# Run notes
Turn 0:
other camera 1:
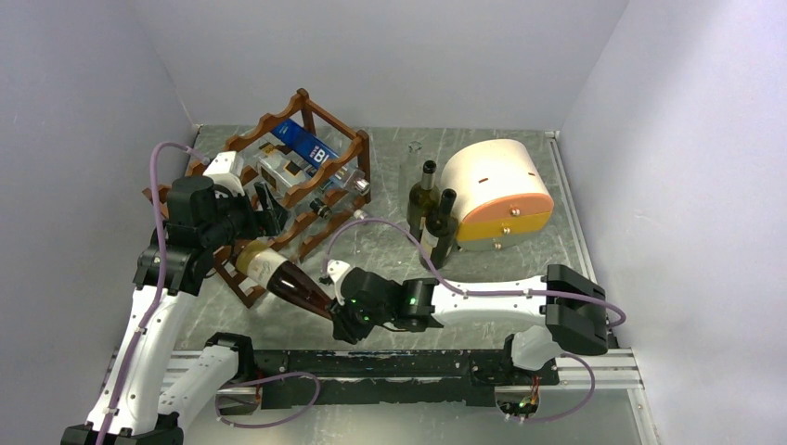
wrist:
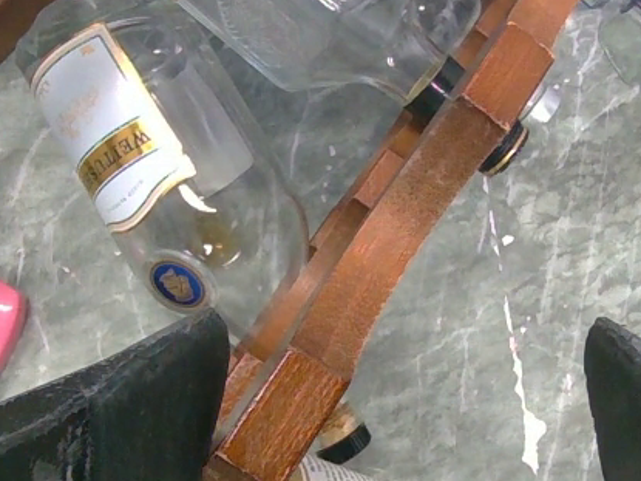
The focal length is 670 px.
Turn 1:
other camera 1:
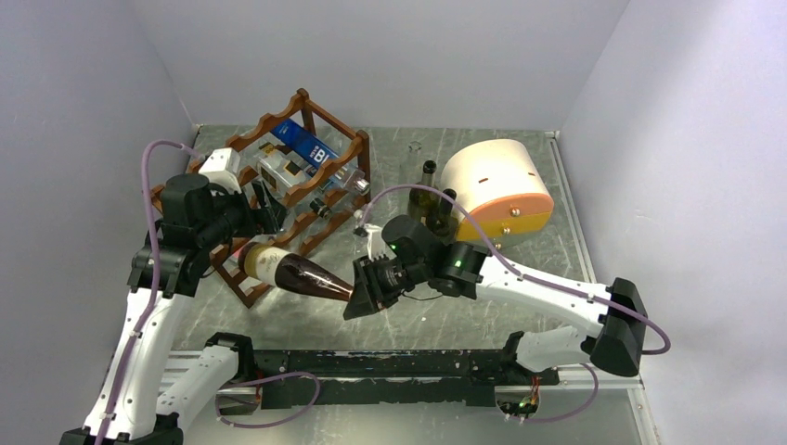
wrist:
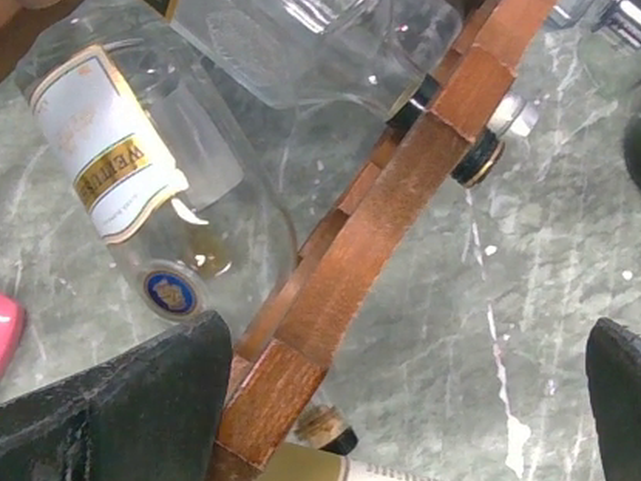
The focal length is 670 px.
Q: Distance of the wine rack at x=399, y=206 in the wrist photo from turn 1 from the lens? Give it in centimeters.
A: around 18.1 cm
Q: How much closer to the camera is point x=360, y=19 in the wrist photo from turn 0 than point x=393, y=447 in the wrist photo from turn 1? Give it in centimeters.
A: 16.8 cm
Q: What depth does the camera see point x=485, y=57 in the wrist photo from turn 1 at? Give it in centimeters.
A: around 17.6 cm
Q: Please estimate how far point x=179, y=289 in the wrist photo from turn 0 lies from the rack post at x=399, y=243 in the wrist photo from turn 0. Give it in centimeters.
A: around 18.6 cm
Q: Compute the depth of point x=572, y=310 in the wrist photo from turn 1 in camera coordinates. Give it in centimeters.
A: around 45.2 cm
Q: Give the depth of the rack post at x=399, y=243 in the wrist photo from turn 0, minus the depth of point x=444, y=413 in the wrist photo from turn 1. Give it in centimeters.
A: -25.9 cm
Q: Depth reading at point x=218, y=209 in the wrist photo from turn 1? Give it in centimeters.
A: around 36.3 cm
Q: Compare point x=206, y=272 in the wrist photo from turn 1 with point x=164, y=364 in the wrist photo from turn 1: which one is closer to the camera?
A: point x=164, y=364 in the wrist photo from turn 1
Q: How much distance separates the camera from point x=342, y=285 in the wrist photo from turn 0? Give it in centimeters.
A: around 15.8 cm
